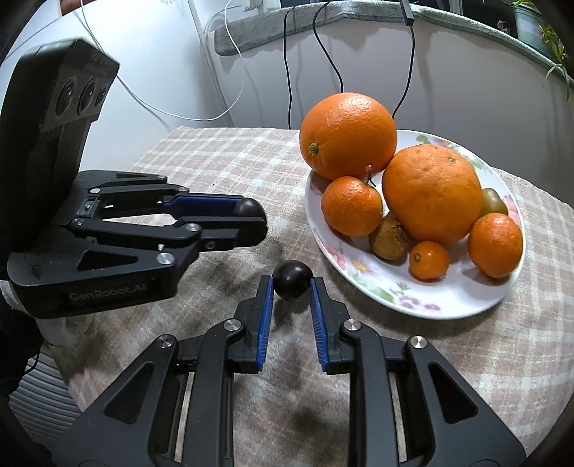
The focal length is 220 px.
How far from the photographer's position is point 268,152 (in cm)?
25.7

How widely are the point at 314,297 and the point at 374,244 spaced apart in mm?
55

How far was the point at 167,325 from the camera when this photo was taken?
0.137 metres

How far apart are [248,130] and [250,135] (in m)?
0.019

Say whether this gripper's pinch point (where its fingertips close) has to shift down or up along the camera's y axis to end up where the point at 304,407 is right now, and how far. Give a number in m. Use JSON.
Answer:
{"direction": "down", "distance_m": 0.063}

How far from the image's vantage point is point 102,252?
0.065 meters

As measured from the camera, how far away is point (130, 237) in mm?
78

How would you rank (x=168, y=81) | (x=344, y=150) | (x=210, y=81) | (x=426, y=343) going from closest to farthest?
1. (x=426, y=343)
2. (x=344, y=150)
3. (x=168, y=81)
4. (x=210, y=81)

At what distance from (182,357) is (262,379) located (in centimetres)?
6.6

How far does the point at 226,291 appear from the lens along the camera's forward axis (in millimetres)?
152

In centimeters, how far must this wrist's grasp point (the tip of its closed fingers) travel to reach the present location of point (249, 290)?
3.7

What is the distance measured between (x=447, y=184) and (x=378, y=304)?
8.3 cm

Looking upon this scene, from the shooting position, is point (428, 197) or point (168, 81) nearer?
point (428, 197)

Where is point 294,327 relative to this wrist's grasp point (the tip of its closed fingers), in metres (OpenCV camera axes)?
(0.002, 0.026, -0.002)

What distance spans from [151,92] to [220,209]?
0.407 meters

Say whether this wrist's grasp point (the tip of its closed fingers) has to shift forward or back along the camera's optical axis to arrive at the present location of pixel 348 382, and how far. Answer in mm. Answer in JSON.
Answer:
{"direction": "back", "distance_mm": 32}

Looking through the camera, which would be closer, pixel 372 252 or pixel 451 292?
pixel 451 292

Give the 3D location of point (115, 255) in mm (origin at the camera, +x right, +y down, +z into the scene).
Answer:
(-70, 11, 69)

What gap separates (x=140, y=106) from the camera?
322mm

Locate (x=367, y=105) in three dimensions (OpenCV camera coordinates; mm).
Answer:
(49, -77, 118)

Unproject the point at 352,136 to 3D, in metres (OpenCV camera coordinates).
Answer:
(0.036, -0.052, 0.117)

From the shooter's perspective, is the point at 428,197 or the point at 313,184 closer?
the point at 428,197

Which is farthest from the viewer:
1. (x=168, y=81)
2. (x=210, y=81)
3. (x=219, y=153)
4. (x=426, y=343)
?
(x=210, y=81)

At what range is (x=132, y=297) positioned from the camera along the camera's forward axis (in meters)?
0.065

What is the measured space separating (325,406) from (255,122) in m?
0.587

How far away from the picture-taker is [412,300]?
95 mm

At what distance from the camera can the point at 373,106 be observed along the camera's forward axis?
0.388 feet
